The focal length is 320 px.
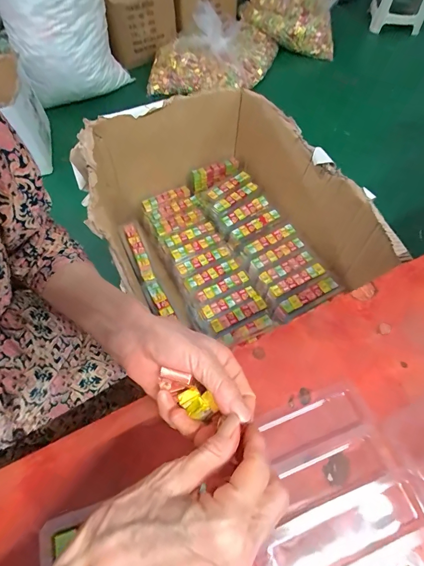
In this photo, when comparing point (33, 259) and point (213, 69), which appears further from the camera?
point (213, 69)

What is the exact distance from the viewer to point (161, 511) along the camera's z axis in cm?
16.4

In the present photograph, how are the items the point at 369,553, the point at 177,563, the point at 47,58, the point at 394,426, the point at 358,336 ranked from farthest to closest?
the point at 47,58 > the point at 358,336 > the point at 394,426 > the point at 369,553 > the point at 177,563

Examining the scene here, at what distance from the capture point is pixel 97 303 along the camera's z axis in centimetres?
28.0

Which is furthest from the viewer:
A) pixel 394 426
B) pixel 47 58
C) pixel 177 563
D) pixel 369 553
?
pixel 47 58

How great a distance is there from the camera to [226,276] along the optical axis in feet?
2.269

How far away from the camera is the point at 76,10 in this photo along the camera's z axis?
1.320 metres

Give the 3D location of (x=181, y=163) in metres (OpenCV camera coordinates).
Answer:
(-0.072, -0.282, 0.745)

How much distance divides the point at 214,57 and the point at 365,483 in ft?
6.343

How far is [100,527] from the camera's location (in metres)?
0.161

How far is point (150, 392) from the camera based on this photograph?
0.255 m

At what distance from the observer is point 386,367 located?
0.999 ft

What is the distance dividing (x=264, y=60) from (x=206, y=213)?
1484 millimetres

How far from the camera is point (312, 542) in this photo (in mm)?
242

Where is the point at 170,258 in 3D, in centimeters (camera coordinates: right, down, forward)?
(-9.6, -5.7, 72.4)

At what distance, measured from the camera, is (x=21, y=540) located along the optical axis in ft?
0.793

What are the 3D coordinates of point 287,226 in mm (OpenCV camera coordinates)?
(169, -125, 707)

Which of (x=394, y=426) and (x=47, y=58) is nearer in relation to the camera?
(x=394, y=426)

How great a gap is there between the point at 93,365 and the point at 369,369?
33.4 centimetres

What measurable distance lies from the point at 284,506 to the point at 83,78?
5.939 feet

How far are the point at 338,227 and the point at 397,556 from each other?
0.483 m

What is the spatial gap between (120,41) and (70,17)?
35.2 cm
